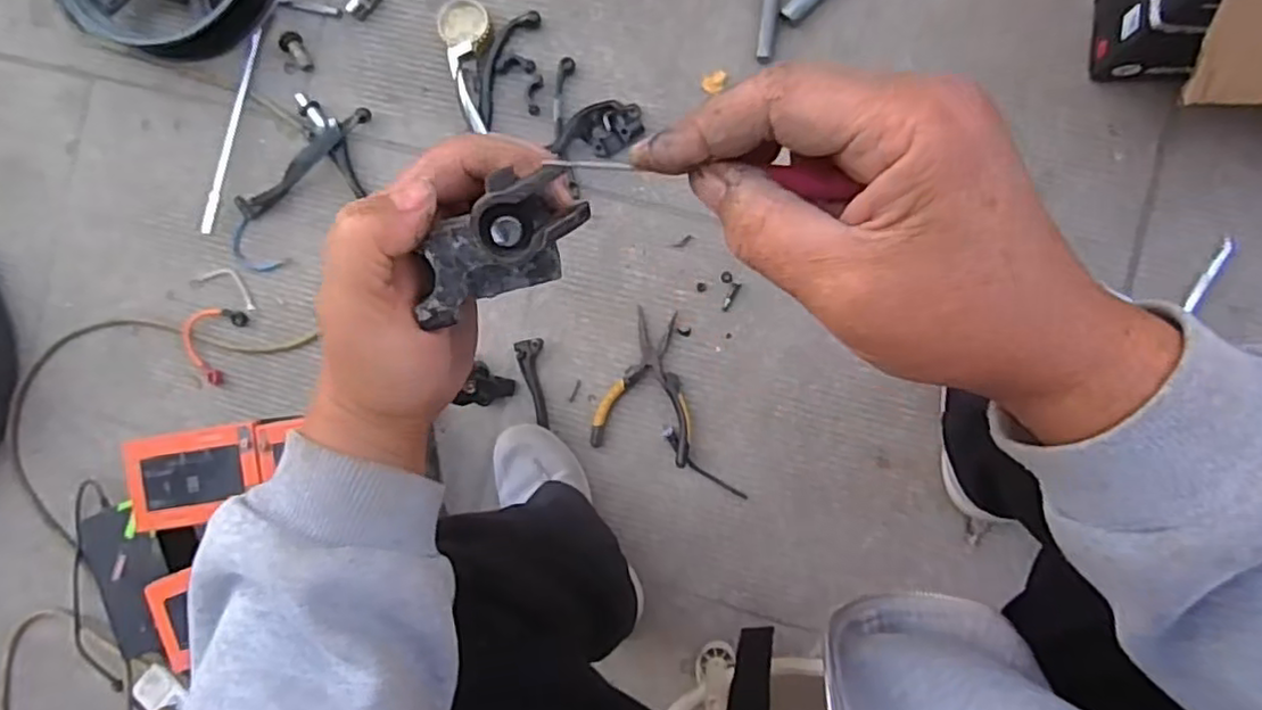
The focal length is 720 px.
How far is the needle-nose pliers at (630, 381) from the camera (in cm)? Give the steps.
Opposite edges: (671, 315), (671, 445)
Physical size across the line of sight: about 13.8 cm
Size in the image = 445 - 315 = 130 px
Distance = focal length * physical size / size in the image = 720 * 13.8 / 130 = 76.4 cm
